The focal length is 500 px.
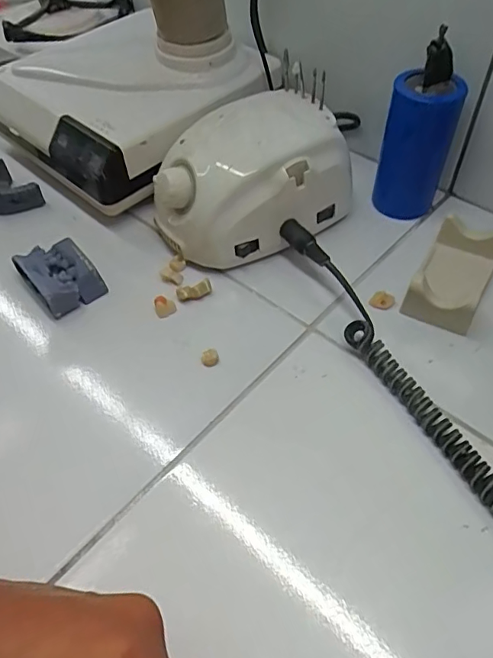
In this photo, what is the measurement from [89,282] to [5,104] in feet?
0.664

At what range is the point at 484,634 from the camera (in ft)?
0.969

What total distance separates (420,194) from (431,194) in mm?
11

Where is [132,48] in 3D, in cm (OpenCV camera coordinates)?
(-10.6, -25.9, 46.6)

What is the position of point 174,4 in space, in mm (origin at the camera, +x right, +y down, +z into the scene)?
(-54, -242, 374)

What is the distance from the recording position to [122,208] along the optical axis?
40.5 cm

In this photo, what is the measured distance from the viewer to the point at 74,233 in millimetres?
441

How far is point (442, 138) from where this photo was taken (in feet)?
1.204

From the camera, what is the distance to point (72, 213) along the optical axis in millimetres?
433

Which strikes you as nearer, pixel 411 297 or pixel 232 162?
pixel 411 297

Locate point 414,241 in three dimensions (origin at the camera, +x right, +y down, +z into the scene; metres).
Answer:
(0.134, -0.069, 0.399)

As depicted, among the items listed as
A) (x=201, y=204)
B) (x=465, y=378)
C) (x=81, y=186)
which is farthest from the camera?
(x=81, y=186)

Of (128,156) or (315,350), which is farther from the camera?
(128,156)

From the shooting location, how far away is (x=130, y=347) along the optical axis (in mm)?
770

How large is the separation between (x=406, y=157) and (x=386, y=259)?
0.252 ft

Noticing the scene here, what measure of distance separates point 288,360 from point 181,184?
0.146 m

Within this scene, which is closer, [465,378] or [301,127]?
[465,378]

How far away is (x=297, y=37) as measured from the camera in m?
0.423

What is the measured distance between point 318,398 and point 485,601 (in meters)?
0.153

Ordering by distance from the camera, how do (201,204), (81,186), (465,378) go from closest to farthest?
(465,378) < (201,204) < (81,186)

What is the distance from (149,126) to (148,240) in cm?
9.0

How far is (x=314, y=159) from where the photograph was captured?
1.174 ft

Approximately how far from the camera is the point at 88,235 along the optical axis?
1.431 ft
